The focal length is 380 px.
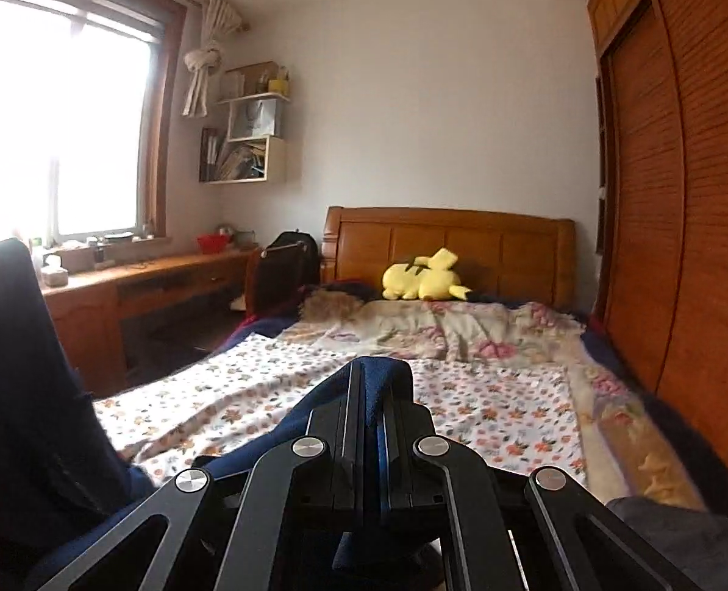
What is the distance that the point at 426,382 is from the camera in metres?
1.127

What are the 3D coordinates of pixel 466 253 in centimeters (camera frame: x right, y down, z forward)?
(57.4, -23.2, 204.6)

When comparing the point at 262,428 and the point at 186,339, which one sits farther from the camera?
the point at 186,339

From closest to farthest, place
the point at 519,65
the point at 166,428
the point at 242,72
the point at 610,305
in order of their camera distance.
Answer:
1. the point at 166,428
2. the point at 610,305
3. the point at 519,65
4. the point at 242,72

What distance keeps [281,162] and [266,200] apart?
11.91 inches

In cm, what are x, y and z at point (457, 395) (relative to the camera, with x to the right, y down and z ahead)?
(27.4, 29.5, 105.4)

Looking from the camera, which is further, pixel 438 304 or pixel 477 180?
pixel 477 180

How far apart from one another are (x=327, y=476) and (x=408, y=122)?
233.2 cm

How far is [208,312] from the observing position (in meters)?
1.959

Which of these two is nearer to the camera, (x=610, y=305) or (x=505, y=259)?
(x=610, y=305)

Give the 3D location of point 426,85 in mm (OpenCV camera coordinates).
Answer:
(385, -1293, 2034)

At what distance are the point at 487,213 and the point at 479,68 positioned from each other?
925 millimetres

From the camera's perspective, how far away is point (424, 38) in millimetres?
1963

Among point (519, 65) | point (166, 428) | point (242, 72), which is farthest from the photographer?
point (242, 72)

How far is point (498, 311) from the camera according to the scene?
1.731 meters

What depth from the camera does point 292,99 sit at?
7.537ft

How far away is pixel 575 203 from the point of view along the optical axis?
1900mm

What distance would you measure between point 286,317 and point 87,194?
1.345m

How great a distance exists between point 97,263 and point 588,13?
3286 mm

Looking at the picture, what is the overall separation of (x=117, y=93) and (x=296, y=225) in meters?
1.495

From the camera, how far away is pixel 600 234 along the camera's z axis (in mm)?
1854

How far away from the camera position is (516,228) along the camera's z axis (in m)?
1.979

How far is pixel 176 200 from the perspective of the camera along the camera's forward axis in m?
2.151
